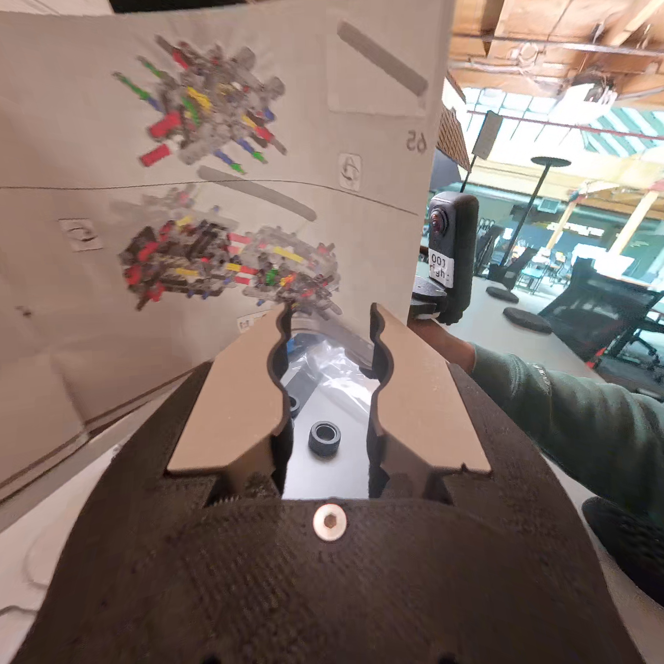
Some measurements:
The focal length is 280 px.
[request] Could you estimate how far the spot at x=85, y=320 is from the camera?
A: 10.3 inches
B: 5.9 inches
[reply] B: 5.9 inches
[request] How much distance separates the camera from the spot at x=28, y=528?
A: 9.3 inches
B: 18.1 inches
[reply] A: 9.3 inches
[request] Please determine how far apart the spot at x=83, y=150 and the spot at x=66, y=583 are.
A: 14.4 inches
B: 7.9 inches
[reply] B: 7.9 inches
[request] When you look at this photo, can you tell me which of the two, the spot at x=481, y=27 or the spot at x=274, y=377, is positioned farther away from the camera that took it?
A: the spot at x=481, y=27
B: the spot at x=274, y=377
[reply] A: the spot at x=481, y=27
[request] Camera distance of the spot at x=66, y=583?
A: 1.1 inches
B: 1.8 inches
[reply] B: 1.8 inches
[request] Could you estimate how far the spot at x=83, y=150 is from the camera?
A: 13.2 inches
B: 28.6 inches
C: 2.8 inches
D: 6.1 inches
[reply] D: 6.1 inches
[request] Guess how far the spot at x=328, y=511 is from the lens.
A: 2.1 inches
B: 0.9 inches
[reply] A: 2.1 inches
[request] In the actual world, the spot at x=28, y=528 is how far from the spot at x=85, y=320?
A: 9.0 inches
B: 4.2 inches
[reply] A: 9.0 inches
